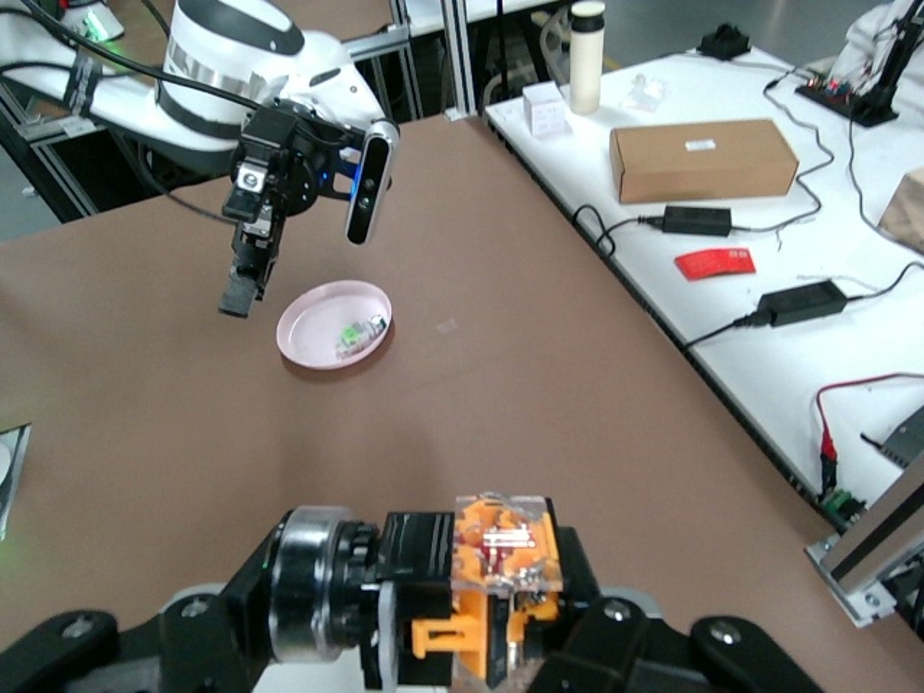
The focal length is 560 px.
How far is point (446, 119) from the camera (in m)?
1.316
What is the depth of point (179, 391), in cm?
84.6
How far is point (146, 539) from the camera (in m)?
0.689
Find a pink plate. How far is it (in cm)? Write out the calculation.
Pixel: (311, 322)
Edge pixels: (277, 325), (390, 325)
Apparent span = 390 - 277 = 113 px
True span ~ 18.4 cm
Depth = focal length * true span / apparent span = 560 * 18.4 / 113 = 91.2 cm
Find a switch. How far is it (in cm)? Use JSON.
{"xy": [498, 614], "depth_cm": 11.8}
